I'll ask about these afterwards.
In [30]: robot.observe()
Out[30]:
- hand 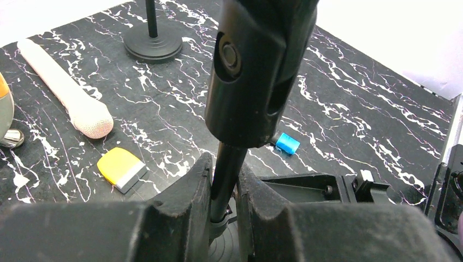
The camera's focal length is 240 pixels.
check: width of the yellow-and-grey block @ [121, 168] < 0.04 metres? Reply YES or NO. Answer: NO
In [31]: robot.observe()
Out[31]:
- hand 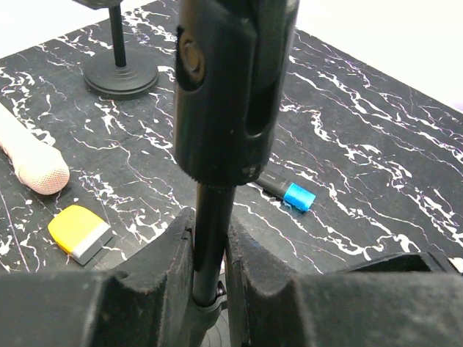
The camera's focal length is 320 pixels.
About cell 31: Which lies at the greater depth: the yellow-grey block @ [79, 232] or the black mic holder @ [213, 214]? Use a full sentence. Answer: Between the yellow-grey block @ [79, 232] and the black mic holder @ [213, 214], the greater distance from the camera belongs to the yellow-grey block.
